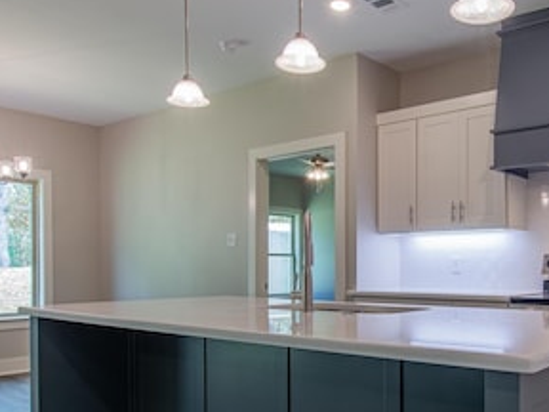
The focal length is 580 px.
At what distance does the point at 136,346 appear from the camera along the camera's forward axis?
290cm

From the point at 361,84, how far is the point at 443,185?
1026mm

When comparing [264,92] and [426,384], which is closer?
[426,384]

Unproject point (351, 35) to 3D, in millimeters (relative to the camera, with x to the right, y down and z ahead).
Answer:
(568, -1179, 4218)

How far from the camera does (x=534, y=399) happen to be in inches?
46.0

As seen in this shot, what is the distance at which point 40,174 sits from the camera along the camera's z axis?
6816 millimetres

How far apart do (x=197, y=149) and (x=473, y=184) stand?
2910 millimetres

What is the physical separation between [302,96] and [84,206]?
3367mm

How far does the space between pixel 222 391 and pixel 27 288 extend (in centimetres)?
492

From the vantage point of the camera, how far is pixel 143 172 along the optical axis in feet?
21.7

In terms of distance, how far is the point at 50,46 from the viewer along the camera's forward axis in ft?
15.7

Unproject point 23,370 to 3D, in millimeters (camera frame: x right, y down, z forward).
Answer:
(-2550, 1741, 6353)

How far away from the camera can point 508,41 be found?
3.77 m

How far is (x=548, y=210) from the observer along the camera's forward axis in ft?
12.7

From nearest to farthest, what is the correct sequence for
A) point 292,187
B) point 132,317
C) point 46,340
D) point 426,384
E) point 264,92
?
1. point 426,384
2. point 132,317
3. point 46,340
4. point 264,92
5. point 292,187

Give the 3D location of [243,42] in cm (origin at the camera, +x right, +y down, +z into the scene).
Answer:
(-19, -116, 450)

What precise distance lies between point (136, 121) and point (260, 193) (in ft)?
7.16

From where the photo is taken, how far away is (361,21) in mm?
3983

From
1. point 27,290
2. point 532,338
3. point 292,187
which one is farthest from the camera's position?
point 292,187

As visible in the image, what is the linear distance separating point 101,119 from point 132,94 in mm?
1160

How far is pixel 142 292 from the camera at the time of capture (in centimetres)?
652

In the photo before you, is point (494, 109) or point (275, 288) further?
point (275, 288)
